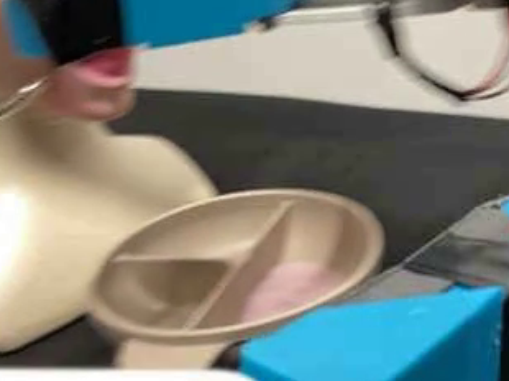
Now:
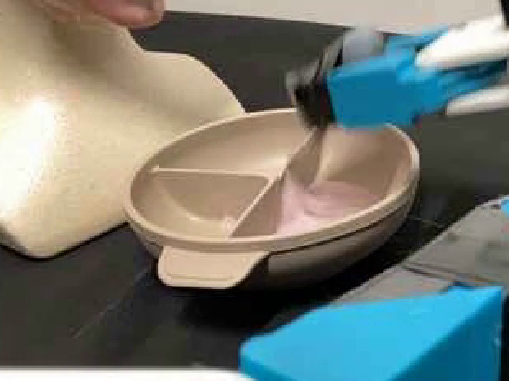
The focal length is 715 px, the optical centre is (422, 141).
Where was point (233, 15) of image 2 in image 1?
[206, 93]
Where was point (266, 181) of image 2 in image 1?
[232, 266]
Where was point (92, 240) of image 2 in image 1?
[58, 332]
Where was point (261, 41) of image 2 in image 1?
[233, 120]
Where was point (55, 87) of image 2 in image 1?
[23, 180]
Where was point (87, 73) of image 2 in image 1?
[56, 164]
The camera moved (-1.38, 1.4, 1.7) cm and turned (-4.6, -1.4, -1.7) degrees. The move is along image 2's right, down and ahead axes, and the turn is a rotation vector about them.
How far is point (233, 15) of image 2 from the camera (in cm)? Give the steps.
In image 1: (206, 93)
Lens distortion: small
Without the rotation = (206, 93) rotated by (4.6, 1.4, 1.7) degrees = (225, 29)
Parallax in y = 29 - 15 = 14 px
Pixels from centre = 29 - 141 = -112 px
Depth = (focal length * move down - pixels from centre * move ahead) / parallax = (715 * 1.4 - (-112) * 1.7) / 14 = (1001 - (-190.4)) / 14 = 1191.4 / 14 = 85.1 cm
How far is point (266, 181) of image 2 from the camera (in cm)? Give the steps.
In image 1: (232, 266)
Lens distortion: small
Without the rotation = (232, 266) rotated by (4.6, 1.4, 1.7) degrees = (250, 202)
Parallax in y = 202 - 181 = 21 px
Pixels from centre = 202 - 141 = 61 px
Depth = (focal length * move down - pixels from centre * move ahead) / parallax = (715 * 1.4 - 61 * 1.7) / 21 = (1001 - 103.7) / 21 = 897.3 / 21 = 42.7 cm
